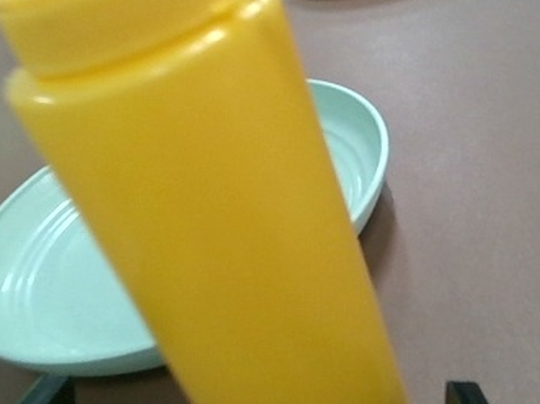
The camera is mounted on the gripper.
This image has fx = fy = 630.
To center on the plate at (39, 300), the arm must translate left.
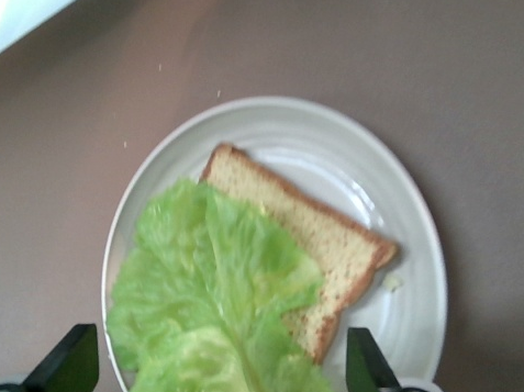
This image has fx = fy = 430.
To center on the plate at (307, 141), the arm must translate right.
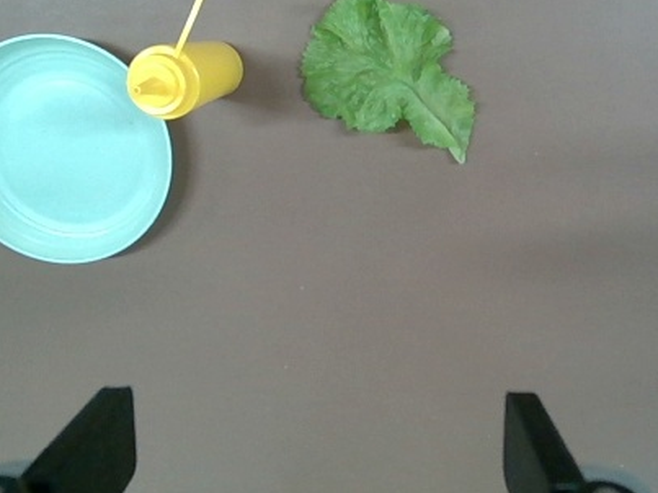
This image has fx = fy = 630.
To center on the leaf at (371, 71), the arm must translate right.
